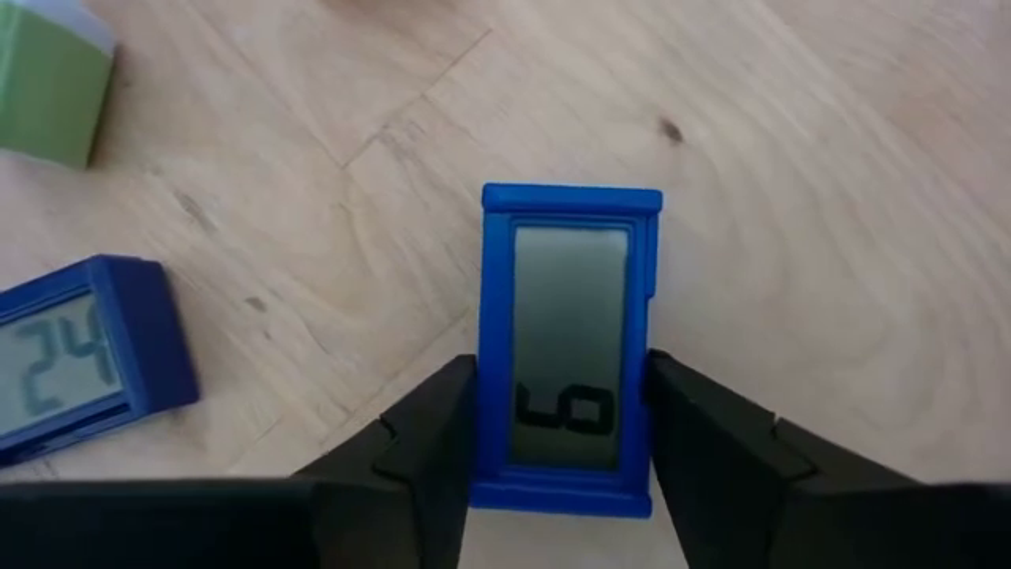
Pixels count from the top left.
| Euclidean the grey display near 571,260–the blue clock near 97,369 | 9.5 cm. |
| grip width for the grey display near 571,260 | 1.9 cm. |
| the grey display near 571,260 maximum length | 4.3 cm. |
